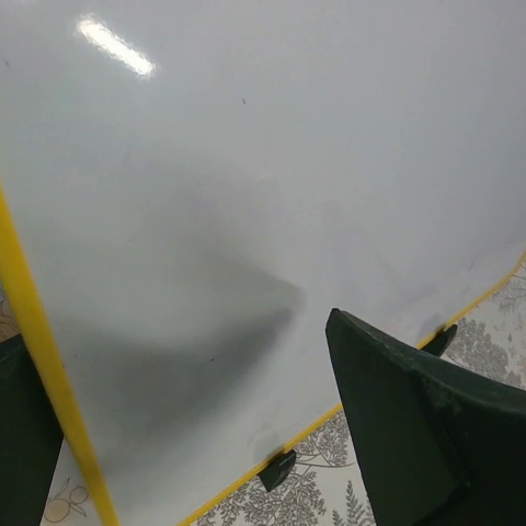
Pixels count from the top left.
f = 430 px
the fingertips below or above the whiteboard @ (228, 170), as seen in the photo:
Below.
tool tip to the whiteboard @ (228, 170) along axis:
0.5 centimetres.
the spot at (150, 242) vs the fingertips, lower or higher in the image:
Higher.
